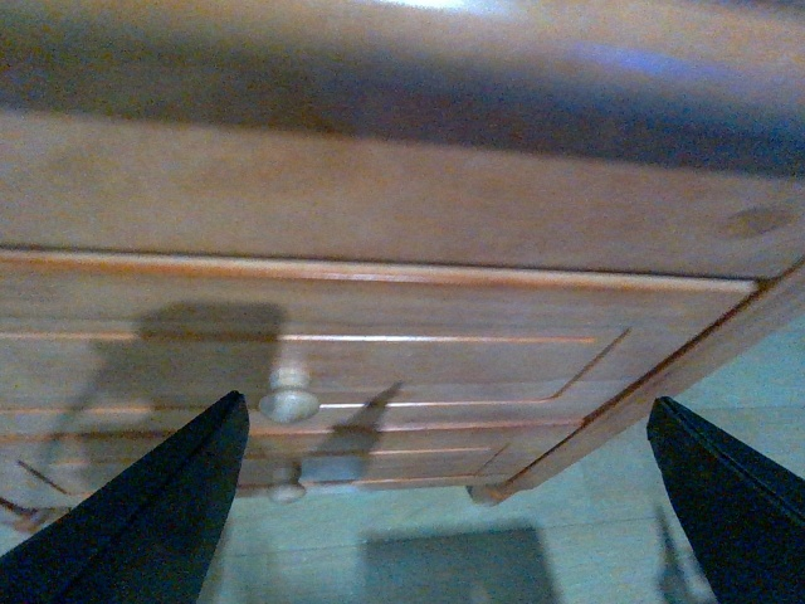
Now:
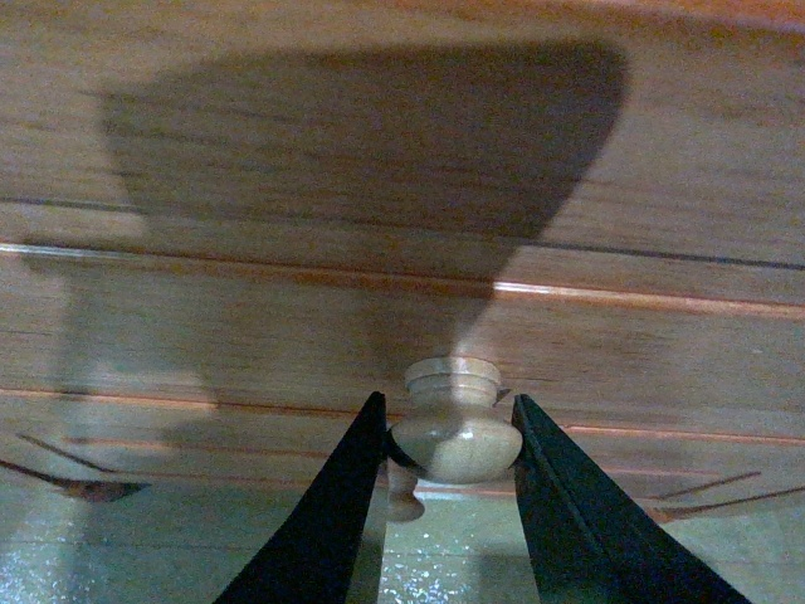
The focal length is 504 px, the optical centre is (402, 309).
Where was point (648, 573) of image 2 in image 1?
on the gripper
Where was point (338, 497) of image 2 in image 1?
on the gripper
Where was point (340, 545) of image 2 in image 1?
on the gripper
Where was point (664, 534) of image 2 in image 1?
on the gripper
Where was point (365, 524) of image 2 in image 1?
on the gripper
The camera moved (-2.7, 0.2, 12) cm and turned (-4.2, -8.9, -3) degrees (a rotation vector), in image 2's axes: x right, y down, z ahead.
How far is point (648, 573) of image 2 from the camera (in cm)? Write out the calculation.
Same point in image 1: it moves with the camera, so can't triangulate
Depth ≈ 5.9 cm
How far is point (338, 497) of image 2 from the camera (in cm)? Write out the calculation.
Same point in image 1: it moves with the camera, so can't triangulate
Depth ≈ 7.0 cm
